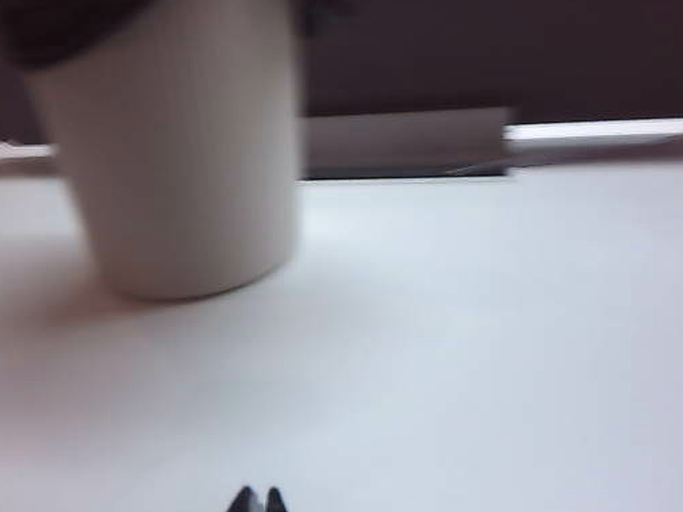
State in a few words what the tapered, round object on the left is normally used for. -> holding things inside it
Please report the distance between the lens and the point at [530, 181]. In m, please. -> 0.660
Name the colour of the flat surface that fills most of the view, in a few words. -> white
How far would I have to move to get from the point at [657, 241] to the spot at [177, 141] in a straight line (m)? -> 0.388
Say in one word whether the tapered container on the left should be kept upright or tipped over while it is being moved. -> upright
